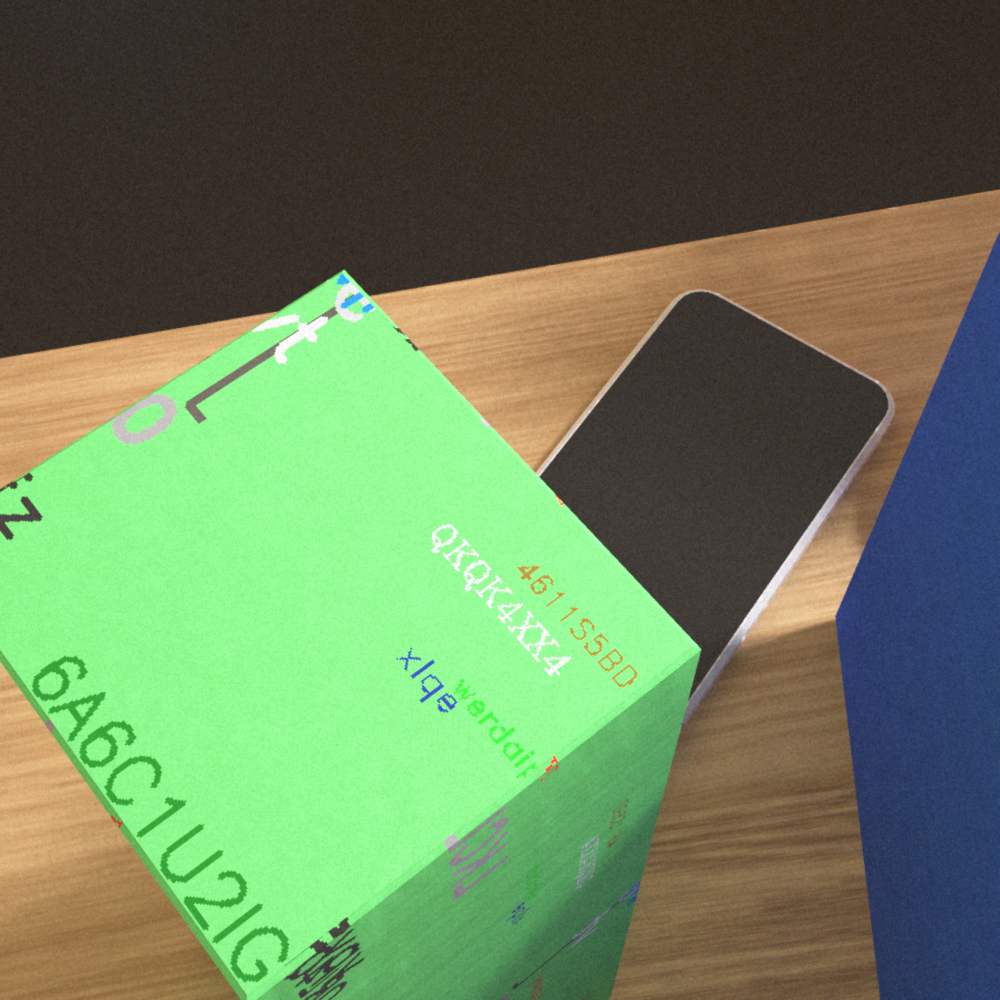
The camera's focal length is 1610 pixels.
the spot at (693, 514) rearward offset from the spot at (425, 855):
24.4 cm.
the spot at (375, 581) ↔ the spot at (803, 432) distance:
25.9 cm.
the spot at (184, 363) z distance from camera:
45.5 cm.
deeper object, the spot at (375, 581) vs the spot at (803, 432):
The spot at (803, 432).
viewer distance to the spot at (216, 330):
46.0 cm.
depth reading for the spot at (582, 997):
33.8 cm.
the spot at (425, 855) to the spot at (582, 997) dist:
17.4 cm.
